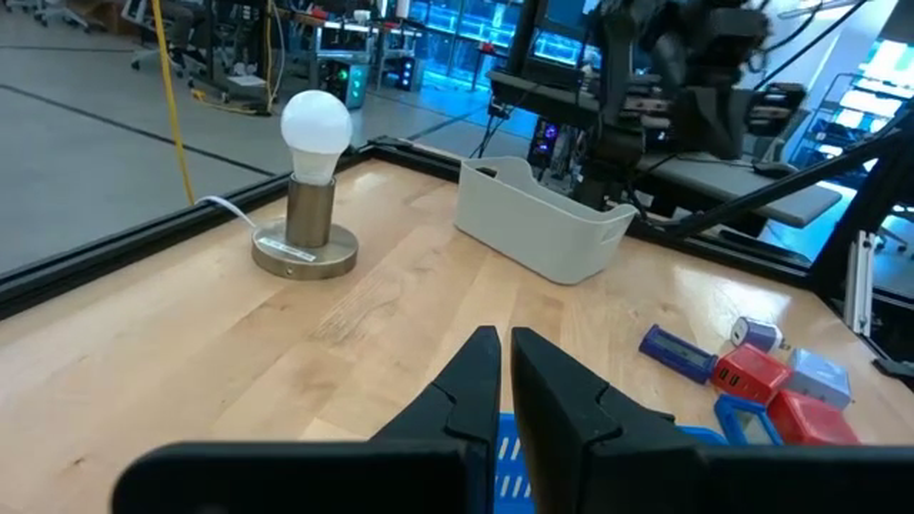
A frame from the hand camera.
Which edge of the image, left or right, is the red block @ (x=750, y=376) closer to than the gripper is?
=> right
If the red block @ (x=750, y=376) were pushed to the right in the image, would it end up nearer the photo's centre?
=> no
